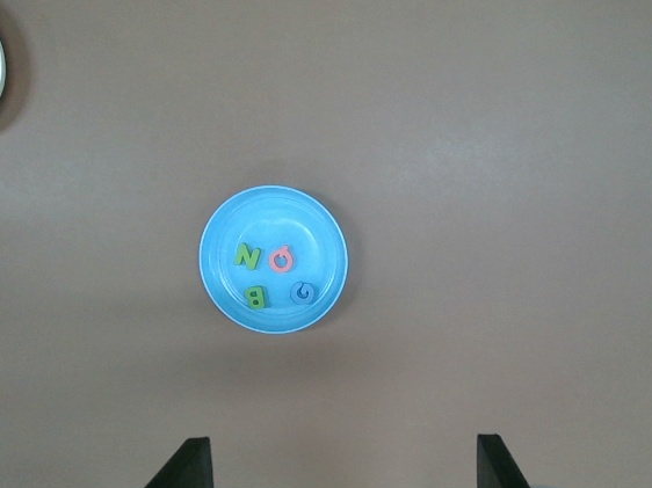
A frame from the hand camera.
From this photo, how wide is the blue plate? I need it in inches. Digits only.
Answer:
7.8
